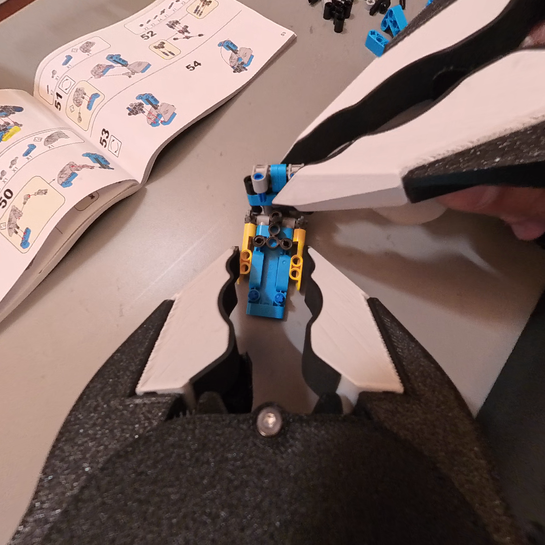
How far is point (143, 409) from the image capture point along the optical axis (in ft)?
0.188

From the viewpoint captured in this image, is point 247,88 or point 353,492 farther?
point 247,88

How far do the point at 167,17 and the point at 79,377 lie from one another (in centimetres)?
29.6

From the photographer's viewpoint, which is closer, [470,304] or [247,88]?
[470,304]

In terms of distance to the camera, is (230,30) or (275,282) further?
(230,30)

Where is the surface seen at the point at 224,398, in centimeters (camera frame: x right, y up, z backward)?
(-2.9, -7.4, -13.8)

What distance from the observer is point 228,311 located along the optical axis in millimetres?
104

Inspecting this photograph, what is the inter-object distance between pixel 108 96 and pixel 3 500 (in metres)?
0.260

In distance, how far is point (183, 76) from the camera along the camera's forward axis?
0.183 metres

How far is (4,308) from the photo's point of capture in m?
0.145

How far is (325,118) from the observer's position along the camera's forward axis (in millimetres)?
102

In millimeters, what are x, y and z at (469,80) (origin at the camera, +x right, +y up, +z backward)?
(57, 55, -67)

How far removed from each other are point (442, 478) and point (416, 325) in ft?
0.382

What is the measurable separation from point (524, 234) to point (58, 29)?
386 millimetres

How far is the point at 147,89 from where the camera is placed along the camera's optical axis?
175 millimetres

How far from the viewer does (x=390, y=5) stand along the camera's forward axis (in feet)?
0.654

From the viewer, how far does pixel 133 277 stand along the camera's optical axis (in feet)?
0.509

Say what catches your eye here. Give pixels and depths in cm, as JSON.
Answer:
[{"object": "open instruction booklet", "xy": [116, 98], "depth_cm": 17.0}, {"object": "grey table", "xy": [190, 233], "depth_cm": 16.1}]
